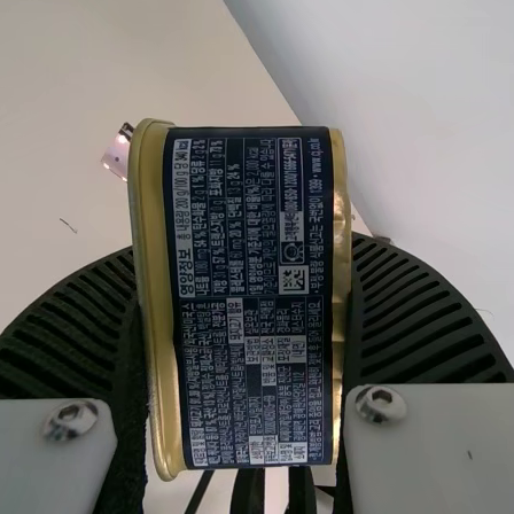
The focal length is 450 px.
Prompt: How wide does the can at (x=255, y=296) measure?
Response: Roughly 4.7 centimeters.

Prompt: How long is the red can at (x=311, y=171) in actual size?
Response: I can't answer that: there isn't a red can in the photo.

